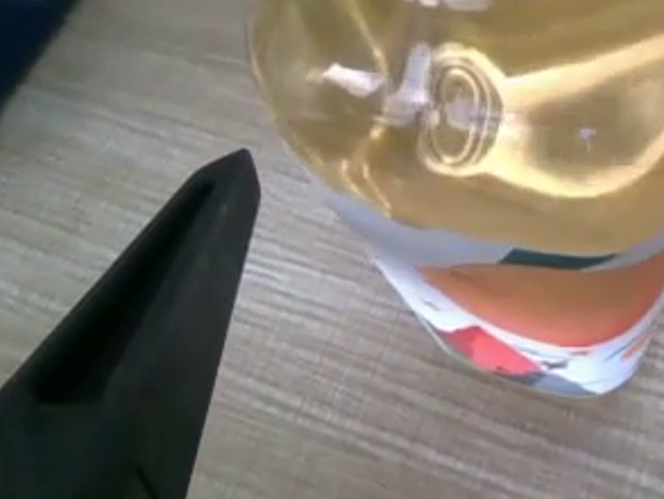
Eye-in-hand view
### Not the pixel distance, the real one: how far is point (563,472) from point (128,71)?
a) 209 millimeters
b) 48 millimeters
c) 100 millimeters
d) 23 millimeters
a)

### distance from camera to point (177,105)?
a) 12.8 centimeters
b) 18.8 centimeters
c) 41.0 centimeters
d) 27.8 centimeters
d)

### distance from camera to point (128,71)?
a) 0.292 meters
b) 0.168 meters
a)

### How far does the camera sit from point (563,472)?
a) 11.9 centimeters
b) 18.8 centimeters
b)

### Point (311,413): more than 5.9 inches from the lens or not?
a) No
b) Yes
b)

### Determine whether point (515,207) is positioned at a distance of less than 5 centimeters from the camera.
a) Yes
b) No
b)

